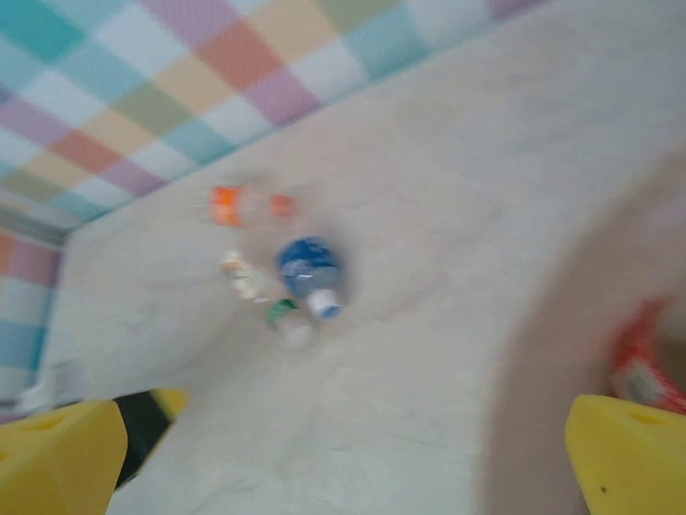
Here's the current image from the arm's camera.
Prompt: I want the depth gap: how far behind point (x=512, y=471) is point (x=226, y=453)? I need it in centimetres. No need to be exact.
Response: 16

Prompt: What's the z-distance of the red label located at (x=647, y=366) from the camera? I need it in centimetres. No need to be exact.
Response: 22

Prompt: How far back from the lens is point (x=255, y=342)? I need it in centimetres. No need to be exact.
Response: 58

